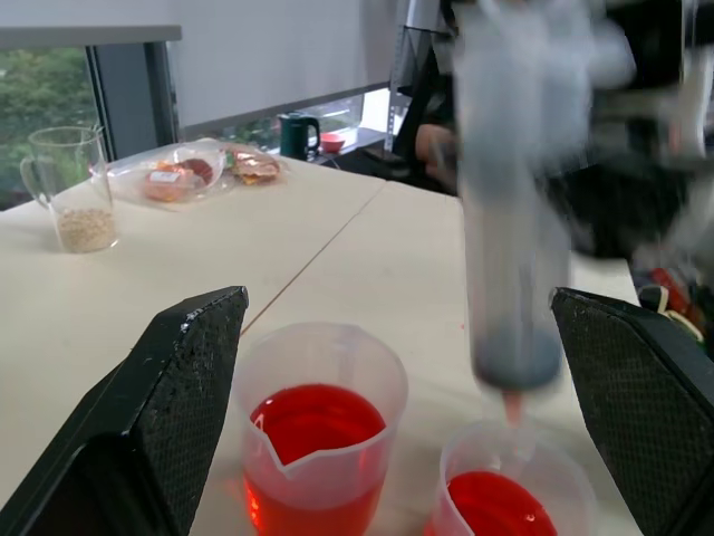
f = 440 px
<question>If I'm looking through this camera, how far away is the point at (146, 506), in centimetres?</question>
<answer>6.1 cm</answer>
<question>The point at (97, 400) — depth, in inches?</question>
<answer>2.4 in</answer>
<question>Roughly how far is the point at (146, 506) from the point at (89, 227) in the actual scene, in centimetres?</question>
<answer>49.7 cm</answer>
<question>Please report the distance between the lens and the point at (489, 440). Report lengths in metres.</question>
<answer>0.252 m</answer>
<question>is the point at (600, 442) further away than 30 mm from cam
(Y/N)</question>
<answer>Y</answer>
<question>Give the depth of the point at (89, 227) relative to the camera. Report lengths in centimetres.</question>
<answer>47.6 cm</answer>
